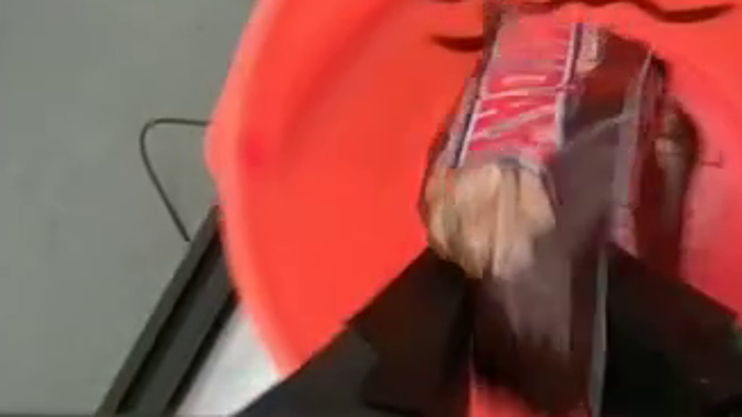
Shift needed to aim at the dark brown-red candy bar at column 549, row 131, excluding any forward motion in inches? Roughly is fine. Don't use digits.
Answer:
zero inches to the right and one inch up
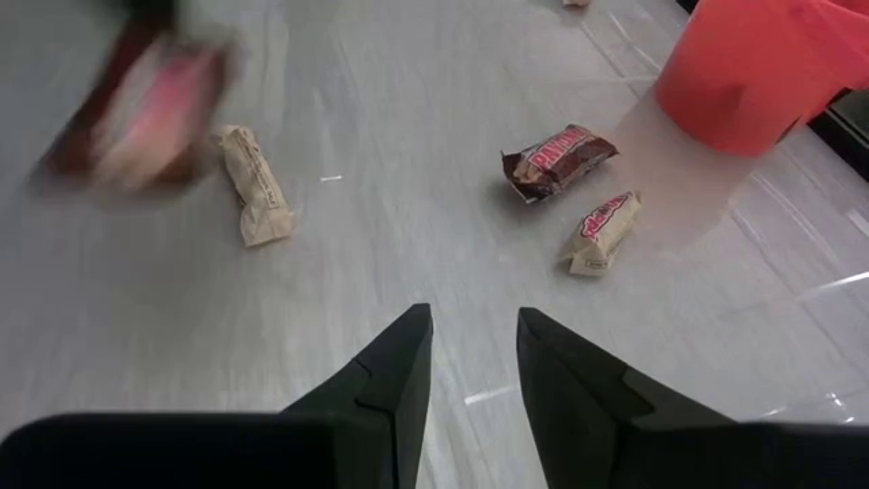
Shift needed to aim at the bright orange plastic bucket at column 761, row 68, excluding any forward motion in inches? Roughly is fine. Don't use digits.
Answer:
eight inches to the right and three inches up
